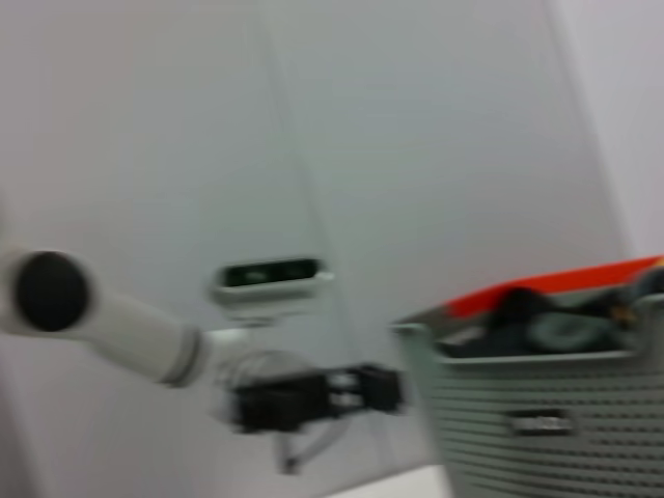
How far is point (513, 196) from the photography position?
2.961ft

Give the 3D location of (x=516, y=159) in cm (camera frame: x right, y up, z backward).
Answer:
(25.6, 13.2, -91.2)

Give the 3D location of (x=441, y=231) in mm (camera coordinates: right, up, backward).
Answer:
(140, 26, -860)

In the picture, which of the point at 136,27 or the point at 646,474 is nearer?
the point at 646,474

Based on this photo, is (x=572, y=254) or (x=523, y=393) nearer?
(x=523, y=393)

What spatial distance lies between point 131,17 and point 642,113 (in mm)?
690

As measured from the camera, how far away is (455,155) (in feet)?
2.89

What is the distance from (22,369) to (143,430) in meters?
0.15

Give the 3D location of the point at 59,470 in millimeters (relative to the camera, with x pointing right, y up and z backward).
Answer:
(-315, -248, -715)

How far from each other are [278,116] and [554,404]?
476 millimetres

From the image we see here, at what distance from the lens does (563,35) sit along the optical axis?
952mm

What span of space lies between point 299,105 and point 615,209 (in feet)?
1.66

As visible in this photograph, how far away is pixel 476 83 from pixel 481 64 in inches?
1.20

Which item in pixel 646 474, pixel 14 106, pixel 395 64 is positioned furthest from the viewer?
pixel 395 64

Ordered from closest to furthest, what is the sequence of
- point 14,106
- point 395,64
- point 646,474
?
point 646,474, point 14,106, point 395,64

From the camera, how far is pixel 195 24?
2.537 feet

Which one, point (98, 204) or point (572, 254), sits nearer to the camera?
point (98, 204)

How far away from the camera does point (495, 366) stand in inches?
21.81

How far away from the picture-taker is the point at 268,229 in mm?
784

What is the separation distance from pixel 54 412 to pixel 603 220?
0.79 metres

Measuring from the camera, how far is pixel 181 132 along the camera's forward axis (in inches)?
30.04

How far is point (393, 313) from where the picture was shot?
0.83 m

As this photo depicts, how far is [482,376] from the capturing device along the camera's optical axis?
22.88 inches
